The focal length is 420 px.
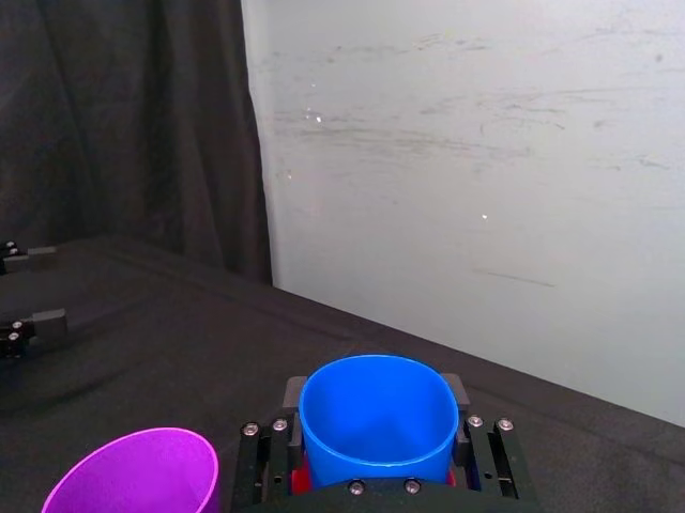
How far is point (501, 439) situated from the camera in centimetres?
14.7

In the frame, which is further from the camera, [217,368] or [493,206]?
[493,206]

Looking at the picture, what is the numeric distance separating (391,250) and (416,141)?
196 mm

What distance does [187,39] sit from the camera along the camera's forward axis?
72.9 cm

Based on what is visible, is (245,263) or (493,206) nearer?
(493,206)

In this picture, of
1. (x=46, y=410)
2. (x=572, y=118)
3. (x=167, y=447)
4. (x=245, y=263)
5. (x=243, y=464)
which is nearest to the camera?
(x=243, y=464)

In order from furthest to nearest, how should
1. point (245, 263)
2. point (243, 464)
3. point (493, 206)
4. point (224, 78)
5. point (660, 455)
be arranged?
point (245, 263) → point (224, 78) → point (493, 206) → point (660, 455) → point (243, 464)

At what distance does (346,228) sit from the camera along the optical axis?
0.804m

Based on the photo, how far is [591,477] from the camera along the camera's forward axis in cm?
25.6

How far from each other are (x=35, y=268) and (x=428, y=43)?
1.827 feet

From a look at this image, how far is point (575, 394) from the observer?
0.325 metres

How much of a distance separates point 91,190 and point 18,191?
99 millimetres

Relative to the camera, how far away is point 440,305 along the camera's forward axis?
0.730 m

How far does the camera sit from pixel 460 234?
66.5 cm

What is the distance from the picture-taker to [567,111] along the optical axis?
525 millimetres

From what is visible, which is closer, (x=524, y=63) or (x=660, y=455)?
(x=660, y=455)

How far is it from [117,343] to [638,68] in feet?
2.085

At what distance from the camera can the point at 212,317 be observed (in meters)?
0.461

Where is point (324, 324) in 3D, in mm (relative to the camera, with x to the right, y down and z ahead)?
(-23, 64, 440)

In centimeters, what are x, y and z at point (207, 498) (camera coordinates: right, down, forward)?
(-5.2, 8.8, 15.6)

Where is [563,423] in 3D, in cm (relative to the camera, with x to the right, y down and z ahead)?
(15.4, 11.4, 29.7)

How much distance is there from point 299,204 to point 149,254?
1.029 ft

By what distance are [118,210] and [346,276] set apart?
43.4 centimetres
